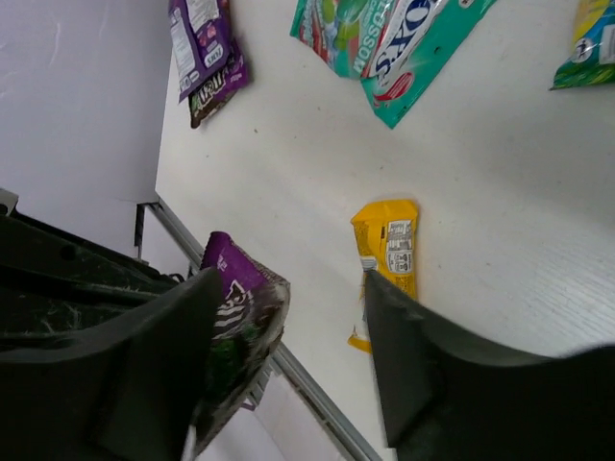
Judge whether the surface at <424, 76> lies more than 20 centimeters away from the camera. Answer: yep
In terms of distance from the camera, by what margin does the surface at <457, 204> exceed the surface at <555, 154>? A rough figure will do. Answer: 5 centimeters
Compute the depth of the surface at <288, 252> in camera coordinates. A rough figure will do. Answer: 43 centimeters
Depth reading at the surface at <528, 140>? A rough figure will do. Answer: 24 centimeters
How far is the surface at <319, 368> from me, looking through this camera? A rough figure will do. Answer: 41 centimeters
